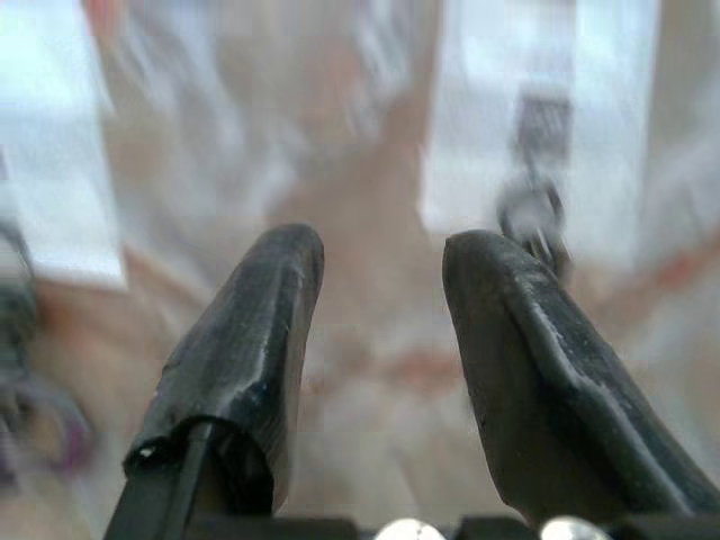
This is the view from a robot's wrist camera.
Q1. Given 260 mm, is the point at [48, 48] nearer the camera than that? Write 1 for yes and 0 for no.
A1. 1

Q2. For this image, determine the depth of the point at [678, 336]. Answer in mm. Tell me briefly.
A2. Roughly 196 mm.

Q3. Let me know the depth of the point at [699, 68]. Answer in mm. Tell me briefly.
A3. 169 mm.

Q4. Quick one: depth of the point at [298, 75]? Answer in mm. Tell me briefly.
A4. 163 mm.

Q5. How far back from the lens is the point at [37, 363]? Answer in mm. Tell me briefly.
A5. The camera is 171 mm from the point at [37, 363].

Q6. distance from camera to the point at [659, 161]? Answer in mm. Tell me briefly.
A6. It's roughly 176 mm from the lens.

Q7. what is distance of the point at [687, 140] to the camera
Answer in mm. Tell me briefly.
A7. 175 mm, roughly.

